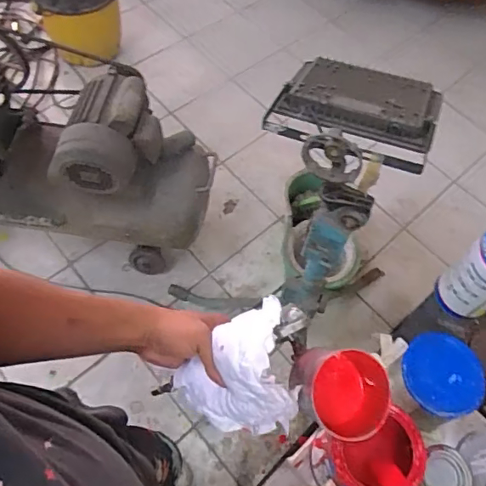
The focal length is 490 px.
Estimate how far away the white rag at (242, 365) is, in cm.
49.8
